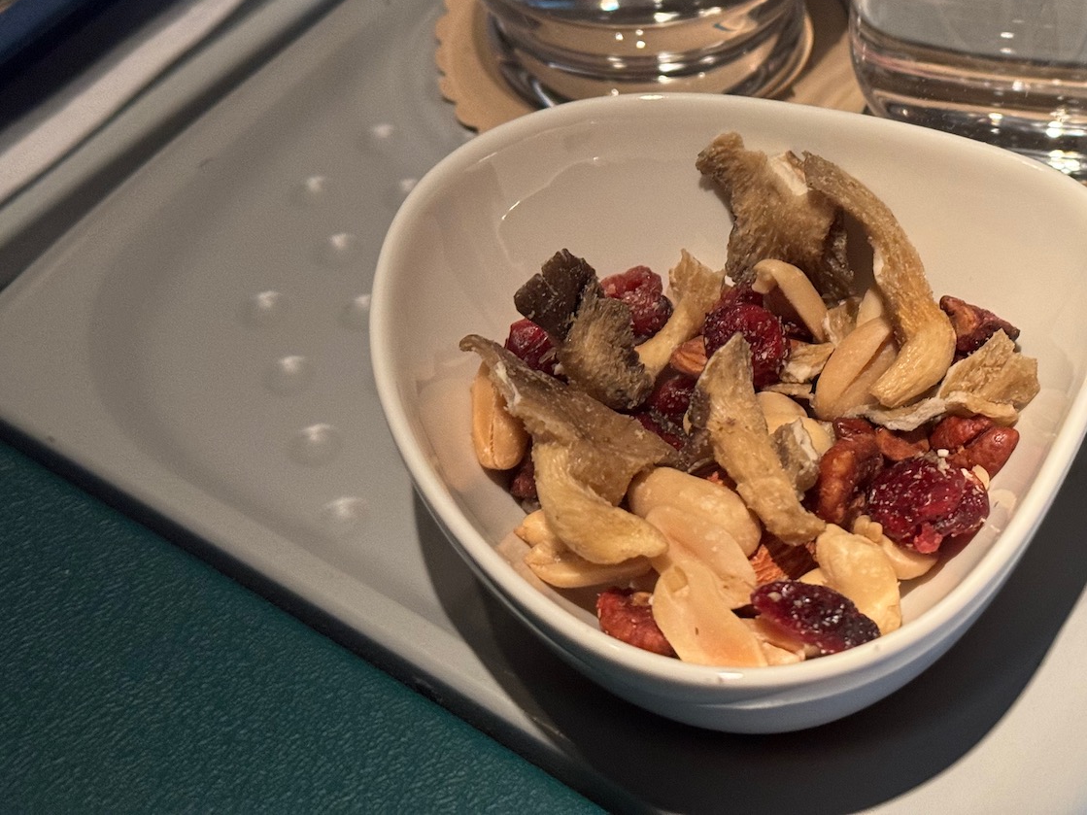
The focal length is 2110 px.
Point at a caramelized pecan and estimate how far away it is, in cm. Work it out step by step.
Position in the image: (845, 477)
Edges: (827, 521), (867, 432)
Size in pixels = sqrt((867 - 827)**2 + (521 - 432)**2) = 98 px
Actual size ~ 1.3 cm
Depth = focal length * actual size / size in pixels = 2110 * 1.3 / 98 = 28.0 cm
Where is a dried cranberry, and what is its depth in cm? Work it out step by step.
Position in the image: (813, 614)
Edges: (752, 594), (877, 636)
Size in pixels = sqrt((877 - 752)**2 + (636 - 594)**2) = 132 px
Actual size ~ 1.6 cm
Depth = focal length * actual size / size in pixels = 2110 * 1.6 / 132 = 25.6 cm
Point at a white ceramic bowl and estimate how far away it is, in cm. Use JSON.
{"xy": [662, 212], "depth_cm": 32.0}
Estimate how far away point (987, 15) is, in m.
0.327
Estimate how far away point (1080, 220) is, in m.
0.291
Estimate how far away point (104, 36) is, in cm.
38.2
